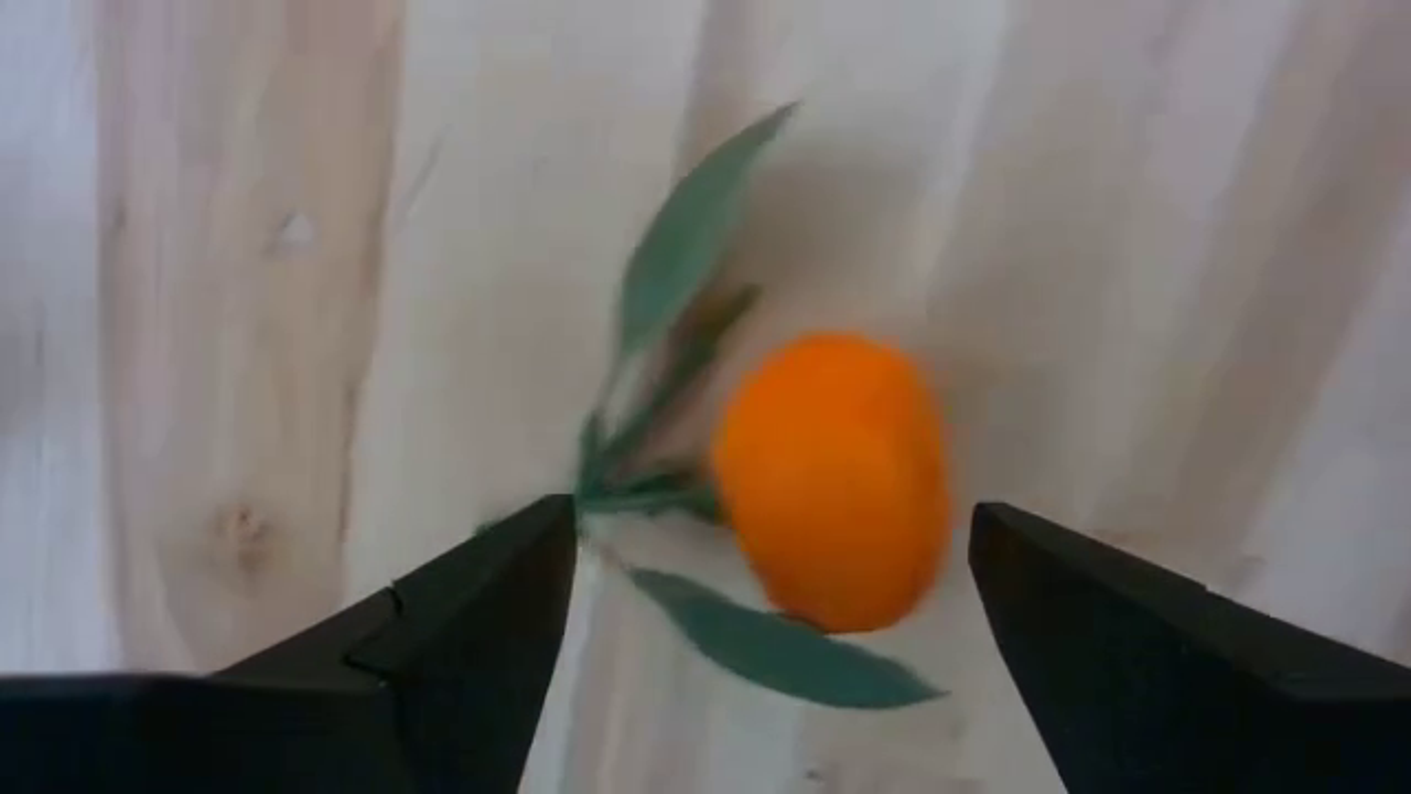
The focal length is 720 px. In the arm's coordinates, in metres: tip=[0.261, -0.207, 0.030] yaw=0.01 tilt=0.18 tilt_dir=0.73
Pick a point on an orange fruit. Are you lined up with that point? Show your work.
Orange fruit: at (825, 442)
Going straight down, the gripper lands at: (777, 527)
Error right in the image: about 0.003 m
Error up in the image: about 0.018 m
Image right, in the arm's axes = (cos(yaw), sin(yaw)) = (cos(0.01), sin(0.01)) = (1.000, 0.010)
Image up, in the arm's axes = (-sin(yaw), cos(yaw)) = (-0.010, 1.000)
Move = error right * image right + error up * image up = 0.003 * (1.000, 0.010) + 0.018 * (-0.010, 1.000) = (0.003, 0.018) m
Target = tip + move = (0.261, -0.207) + (0.003, 0.018) = (0.264, -0.189) m
Distance to move = sqrt(0.003^2 + 0.018^2) = 0.018 m
Lined up (within 0.02 m)? 0.018 < 0.02, so yes
